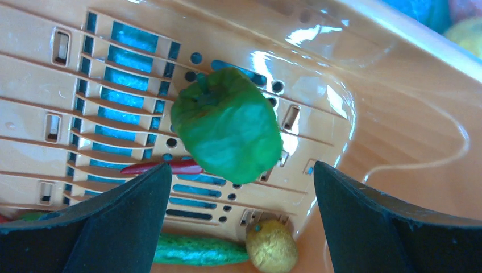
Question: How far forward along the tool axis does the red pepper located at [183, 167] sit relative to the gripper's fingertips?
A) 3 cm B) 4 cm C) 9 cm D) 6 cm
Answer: B

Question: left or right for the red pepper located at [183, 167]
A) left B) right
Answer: A

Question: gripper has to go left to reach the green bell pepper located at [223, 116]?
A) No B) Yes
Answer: B

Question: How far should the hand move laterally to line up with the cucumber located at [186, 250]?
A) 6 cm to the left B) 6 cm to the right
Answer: A

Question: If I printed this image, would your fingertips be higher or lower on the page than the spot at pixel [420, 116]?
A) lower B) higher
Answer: A

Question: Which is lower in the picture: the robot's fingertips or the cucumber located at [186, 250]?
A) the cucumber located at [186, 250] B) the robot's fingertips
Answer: A

